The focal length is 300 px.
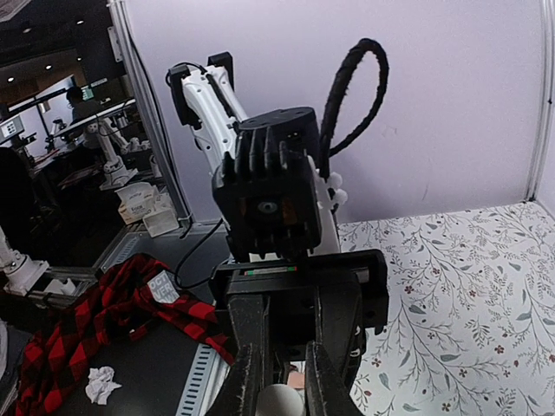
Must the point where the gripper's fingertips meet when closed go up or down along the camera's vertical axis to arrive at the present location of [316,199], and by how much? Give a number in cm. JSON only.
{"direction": "up", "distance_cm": 5.5}

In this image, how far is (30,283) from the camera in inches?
26.65

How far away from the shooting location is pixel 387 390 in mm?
354

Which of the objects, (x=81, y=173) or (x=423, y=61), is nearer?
(x=423, y=61)

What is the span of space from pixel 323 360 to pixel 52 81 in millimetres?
4768

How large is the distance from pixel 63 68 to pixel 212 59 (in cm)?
446.8

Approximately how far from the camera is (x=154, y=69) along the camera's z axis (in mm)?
623

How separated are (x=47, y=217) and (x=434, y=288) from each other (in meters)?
3.53

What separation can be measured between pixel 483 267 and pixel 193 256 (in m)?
0.67

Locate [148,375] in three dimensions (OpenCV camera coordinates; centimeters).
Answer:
(-23.2, 30.2, 43.3)

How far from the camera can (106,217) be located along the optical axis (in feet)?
9.33

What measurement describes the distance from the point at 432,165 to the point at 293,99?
383 millimetres

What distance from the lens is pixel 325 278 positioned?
0.14 meters

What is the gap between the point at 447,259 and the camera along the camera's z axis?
53.8 centimetres

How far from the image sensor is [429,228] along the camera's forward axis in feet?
2.07

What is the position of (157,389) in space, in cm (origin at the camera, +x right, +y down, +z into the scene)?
(-20.7, 31.2, 40.8)

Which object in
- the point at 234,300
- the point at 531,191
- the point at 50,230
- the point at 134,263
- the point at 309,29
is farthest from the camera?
the point at 50,230

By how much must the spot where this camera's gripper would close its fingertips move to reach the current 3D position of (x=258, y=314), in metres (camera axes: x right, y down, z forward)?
(-0.011, -0.001, 0.041)

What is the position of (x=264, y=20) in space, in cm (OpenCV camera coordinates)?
(-3.1, -39.7, 54.5)

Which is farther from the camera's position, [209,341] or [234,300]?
[209,341]

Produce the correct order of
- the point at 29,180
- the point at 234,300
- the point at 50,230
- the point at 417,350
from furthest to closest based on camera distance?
the point at 50,230
the point at 29,180
the point at 417,350
the point at 234,300

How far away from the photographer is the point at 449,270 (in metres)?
0.51

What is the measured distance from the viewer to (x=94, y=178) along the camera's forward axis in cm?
253.1

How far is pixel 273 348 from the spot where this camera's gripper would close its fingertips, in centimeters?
4.2

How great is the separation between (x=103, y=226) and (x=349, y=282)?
3.13 m

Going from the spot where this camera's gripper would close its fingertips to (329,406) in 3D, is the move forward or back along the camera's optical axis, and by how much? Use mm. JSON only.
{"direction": "back", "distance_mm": 36}

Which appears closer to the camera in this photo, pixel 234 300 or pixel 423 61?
pixel 234 300
